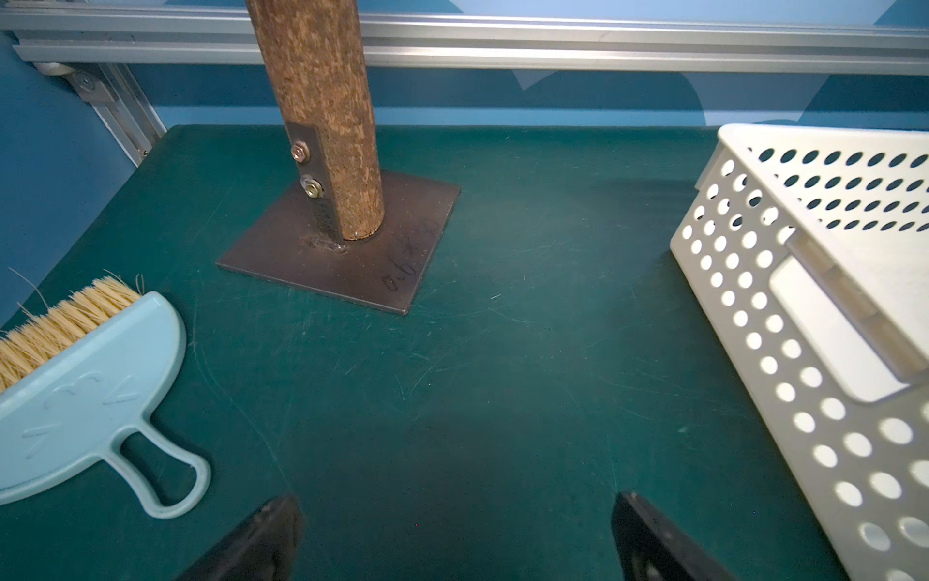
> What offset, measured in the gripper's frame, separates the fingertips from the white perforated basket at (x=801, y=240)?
right 15.1 centimetres, then up 5.1 centimetres, then forward 8.0 centimetres
